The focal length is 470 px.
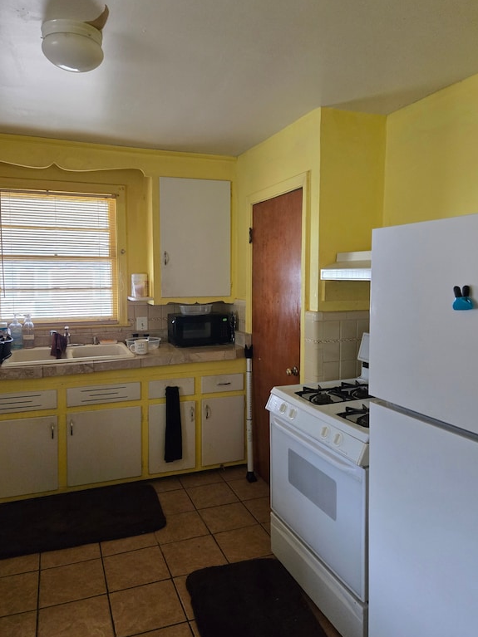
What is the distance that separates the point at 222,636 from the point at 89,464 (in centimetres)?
153

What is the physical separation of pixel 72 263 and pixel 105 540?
197 cm

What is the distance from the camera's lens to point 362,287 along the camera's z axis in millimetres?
2717

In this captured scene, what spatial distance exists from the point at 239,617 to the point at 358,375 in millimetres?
1360

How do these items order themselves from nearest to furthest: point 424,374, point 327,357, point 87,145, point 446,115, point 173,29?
point 424,374
point 173,29
point 446,115
point 327,357
point 87,145

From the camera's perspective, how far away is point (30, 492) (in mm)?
3010

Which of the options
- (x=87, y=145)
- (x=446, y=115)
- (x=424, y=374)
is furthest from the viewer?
(x=87, y=145)

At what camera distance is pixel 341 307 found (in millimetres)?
2656

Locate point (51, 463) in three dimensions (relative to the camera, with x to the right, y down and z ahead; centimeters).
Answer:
(-121, 94, 303)

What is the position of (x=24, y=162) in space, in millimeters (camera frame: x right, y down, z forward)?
(-1454, -1060, 3106)

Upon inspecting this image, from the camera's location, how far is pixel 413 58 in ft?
6.32

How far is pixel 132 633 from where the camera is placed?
201cm

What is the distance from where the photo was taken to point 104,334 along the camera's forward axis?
3628mm

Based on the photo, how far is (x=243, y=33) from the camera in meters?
1.72

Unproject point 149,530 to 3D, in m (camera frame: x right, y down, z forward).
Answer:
(-0.53, 1.24, 2.76)

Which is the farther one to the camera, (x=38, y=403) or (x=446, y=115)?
(x=38, y=403)

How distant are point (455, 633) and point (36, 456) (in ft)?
8.32

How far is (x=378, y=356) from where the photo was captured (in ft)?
5.09

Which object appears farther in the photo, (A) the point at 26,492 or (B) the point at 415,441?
(A) the point at 26,492

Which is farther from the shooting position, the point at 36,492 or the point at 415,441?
the point at 36,492

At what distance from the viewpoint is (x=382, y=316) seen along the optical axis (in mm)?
1526

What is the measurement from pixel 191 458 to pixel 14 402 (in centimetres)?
127

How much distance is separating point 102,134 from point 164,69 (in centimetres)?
117
